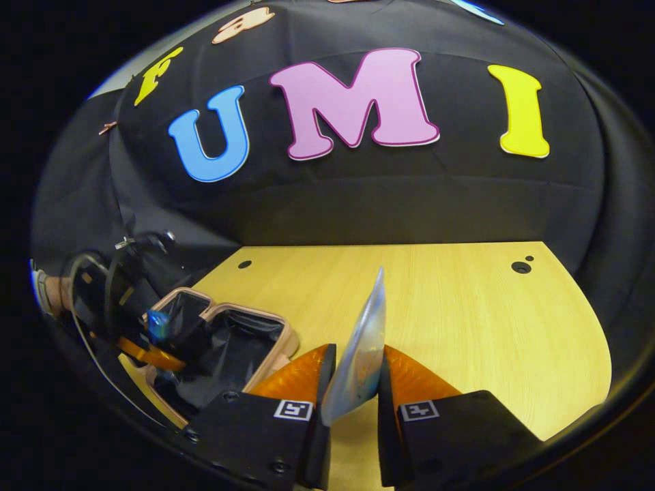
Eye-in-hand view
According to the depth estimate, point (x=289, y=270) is 617 mm from the camera.
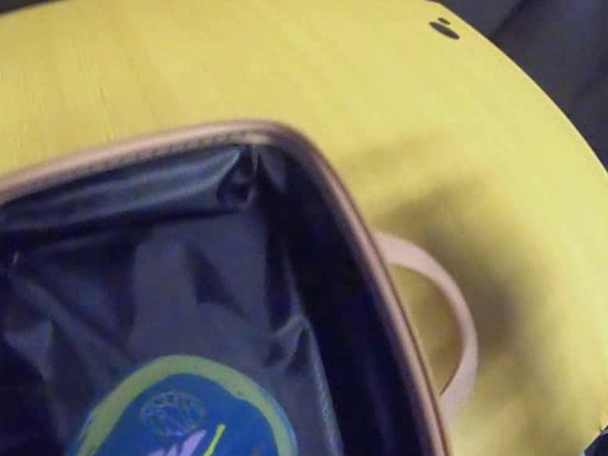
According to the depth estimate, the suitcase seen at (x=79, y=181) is 196 mm from the camera.
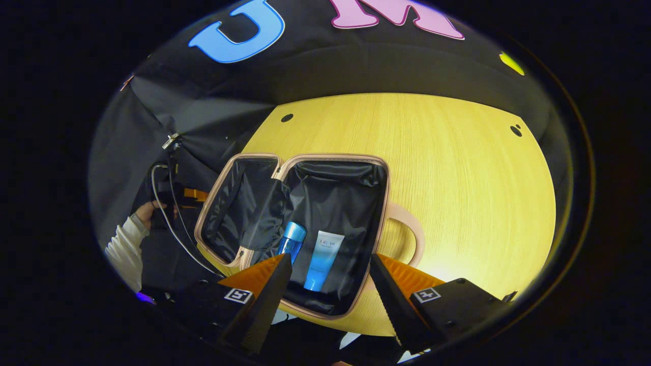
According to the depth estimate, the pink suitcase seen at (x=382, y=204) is 247 mm from the camera.
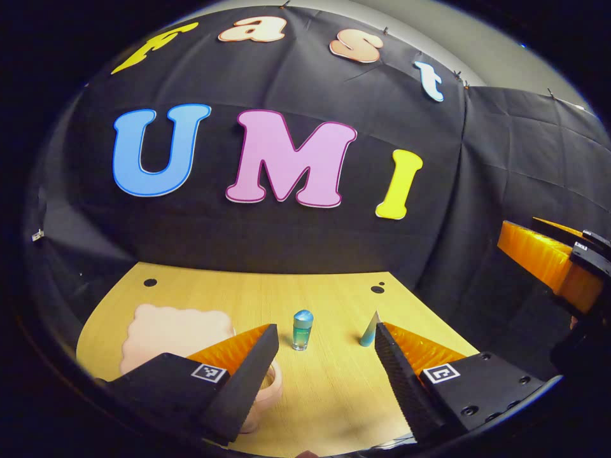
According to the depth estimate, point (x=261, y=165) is 544 mm from the camera.
